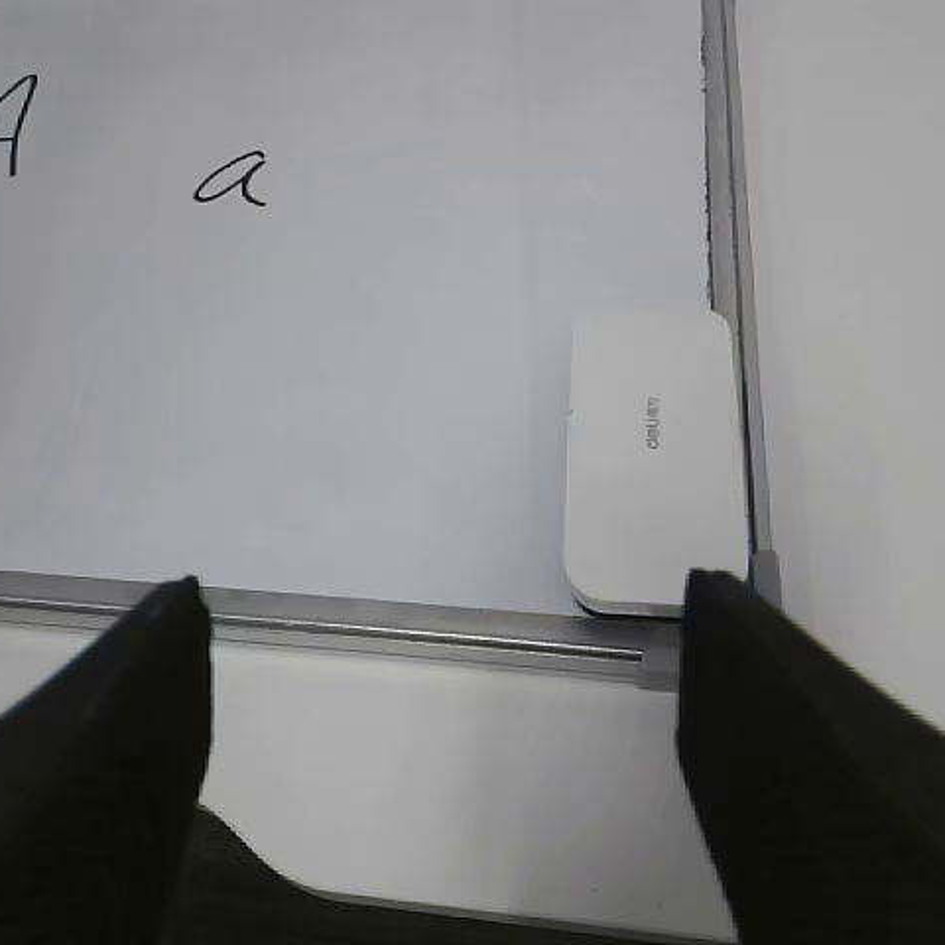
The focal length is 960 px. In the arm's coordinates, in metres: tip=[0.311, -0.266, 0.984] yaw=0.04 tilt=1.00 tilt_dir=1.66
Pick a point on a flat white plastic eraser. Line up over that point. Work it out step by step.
Flat white plastic eraser: at (658, 463)
Going straight down, the gripper lands at: (484, 897)
Gap right in the picture ≈ 0.069 m
Gap up in the picture ≈ 0.134 m
Picture right, in the arm's axes = (cos(yaw), sin(yaw)) = (cos(0.04), sin(0.04)) = (0.999, 0.040)
Picture up, in the arm's axes = (-sin(yaw), cos(yaw)) = (-0.040, 0.999)
Move = gap right · picture right + gap up · picture up = 0.069 · (0.999, 0.040) + 0.134 · (-0.040, 0.999) = (0.064, 0.137) m
New position = tip + move = (0.311, -0.266) + (0.064, 0.137) = (0.375, -0.129) m
Distance to move = √(0.064² + 0.137²) = 0.151 m
Lined up to begin with (within 0.02 m)? 0.151 ≥ 0.02, so no
